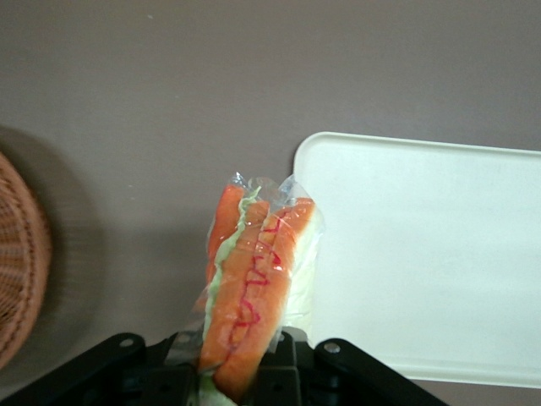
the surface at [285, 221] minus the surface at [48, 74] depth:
-0.186m
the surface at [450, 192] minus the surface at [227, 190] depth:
0.170m
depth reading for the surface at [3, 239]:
0.343m
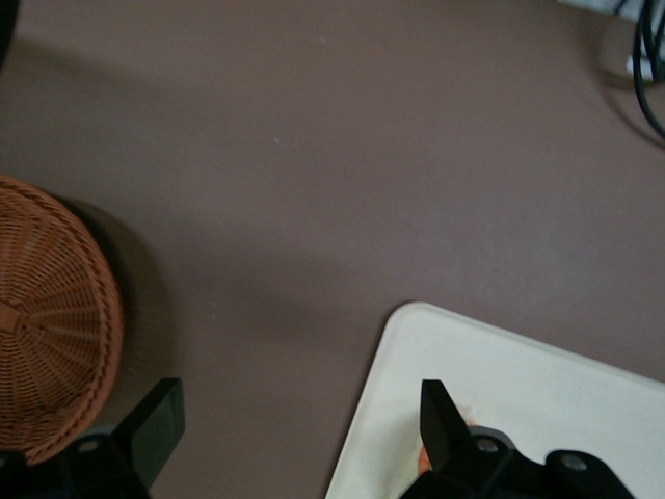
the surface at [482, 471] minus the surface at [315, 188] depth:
-0.323m
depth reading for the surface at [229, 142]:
0.420m
